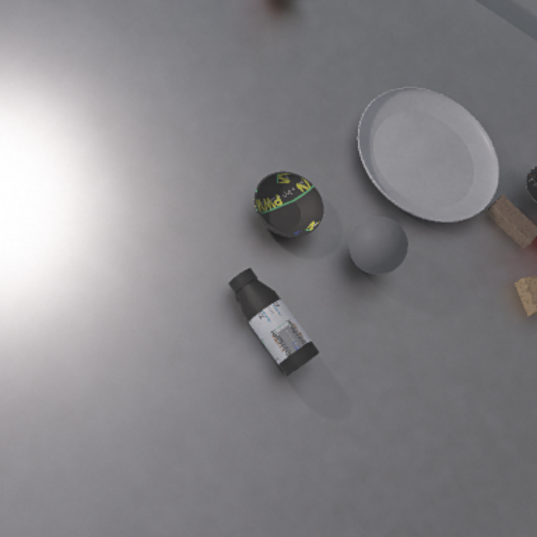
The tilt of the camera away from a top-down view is 30 deg.
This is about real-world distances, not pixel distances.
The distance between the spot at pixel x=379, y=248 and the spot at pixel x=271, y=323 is 6.1 in.
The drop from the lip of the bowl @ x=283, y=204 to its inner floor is 0.9 in.
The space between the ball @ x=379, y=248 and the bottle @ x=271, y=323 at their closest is 4.2 in.
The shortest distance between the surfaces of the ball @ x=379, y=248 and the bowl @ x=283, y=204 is 1.5 in.
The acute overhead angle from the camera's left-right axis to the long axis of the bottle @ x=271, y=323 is 52 deg.
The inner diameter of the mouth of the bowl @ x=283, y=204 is 3.1 in.
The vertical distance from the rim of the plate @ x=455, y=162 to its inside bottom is 0.6 in.
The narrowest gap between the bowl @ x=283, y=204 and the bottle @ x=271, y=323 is 2.3 in.
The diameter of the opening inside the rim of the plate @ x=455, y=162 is 7.6 in.
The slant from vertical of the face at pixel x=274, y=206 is 89 deg.
